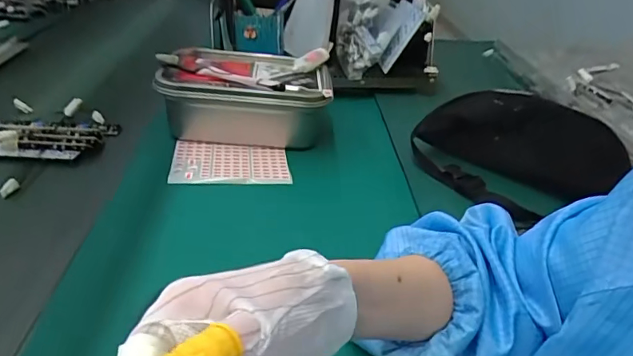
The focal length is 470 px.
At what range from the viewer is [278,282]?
0.768 feet

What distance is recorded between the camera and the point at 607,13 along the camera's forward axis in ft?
4.63

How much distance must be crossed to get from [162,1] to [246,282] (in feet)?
3.50

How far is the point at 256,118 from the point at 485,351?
0.41 meters

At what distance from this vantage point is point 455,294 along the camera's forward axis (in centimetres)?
35.2

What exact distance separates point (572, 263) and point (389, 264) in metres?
0.12

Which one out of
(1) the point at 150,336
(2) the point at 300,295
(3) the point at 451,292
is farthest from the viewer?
(3) the point at 451,292

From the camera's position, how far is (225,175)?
1.973 ft

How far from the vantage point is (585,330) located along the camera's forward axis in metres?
0.28

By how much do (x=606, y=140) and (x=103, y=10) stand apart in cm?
115.7

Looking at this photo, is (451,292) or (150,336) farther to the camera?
(451,292)

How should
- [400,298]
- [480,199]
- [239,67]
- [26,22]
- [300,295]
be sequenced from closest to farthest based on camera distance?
[300,295]
[400,298]
[480,199]
[239,67]
[26,22]

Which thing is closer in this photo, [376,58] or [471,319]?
[471,319]

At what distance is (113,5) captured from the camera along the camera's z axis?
1.22 meters

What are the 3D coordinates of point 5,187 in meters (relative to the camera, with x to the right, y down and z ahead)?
(-0.356, 0.011, 0.537)

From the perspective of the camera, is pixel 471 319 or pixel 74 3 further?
pixel 74 3

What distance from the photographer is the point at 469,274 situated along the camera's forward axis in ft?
1.15

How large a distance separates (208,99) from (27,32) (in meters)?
0.79

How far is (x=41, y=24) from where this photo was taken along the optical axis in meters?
1.12

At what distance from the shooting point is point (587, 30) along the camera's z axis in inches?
55.88

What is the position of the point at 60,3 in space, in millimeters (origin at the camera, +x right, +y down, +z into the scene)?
(-618, -421, 1132)

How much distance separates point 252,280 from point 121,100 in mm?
567

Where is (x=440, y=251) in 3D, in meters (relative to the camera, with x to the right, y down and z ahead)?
(0.097, 0.058, 0.368)
